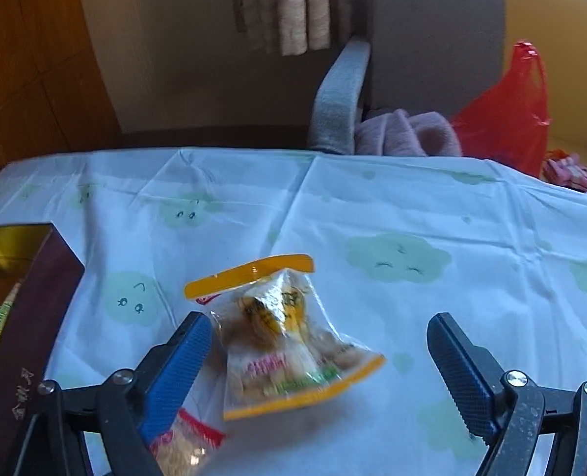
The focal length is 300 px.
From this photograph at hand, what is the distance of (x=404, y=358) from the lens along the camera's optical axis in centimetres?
14.7

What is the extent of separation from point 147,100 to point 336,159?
1515 millimetres

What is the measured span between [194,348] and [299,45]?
0.856m

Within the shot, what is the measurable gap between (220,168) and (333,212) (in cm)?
13.2

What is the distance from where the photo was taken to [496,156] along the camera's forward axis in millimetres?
395

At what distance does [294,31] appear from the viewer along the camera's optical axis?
0.691 metres

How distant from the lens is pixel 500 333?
0.467 ft

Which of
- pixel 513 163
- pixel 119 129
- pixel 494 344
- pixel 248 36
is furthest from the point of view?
pixel 119 129

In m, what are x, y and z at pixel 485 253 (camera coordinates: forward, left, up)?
(0.183, -0.136, -0.012)

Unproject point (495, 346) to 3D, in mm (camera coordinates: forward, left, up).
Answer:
(138, -116, -65)

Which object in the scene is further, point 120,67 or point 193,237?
point 120,67

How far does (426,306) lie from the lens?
6.50 inches

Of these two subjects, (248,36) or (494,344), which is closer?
(494,344)

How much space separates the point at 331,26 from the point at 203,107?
2.524 ft

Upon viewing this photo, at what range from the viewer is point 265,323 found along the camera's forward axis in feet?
0.461

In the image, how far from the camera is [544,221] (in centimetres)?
19.3

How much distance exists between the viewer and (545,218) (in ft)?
0.638

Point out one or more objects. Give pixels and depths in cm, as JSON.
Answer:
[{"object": "armchair", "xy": [434, 36], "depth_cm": 59.3}, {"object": "red plastic bag", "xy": [512, 110], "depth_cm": 34.8}]
